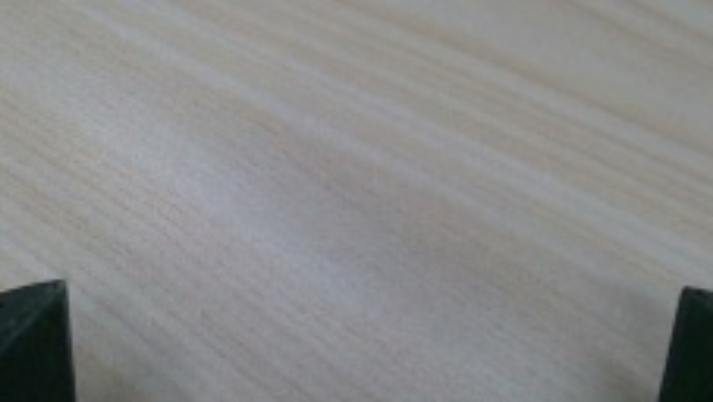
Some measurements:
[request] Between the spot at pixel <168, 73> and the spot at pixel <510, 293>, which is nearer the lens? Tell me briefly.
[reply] I'd say the spot at pixel <510, 293>.
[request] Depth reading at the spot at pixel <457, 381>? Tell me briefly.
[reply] Estimated at 103 mm.
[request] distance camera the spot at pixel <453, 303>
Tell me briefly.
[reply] 110 mm or so.
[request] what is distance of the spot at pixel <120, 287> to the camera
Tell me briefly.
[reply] 107 mm from the camera.
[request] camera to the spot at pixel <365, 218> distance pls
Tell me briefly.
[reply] Looks like 118 mm.
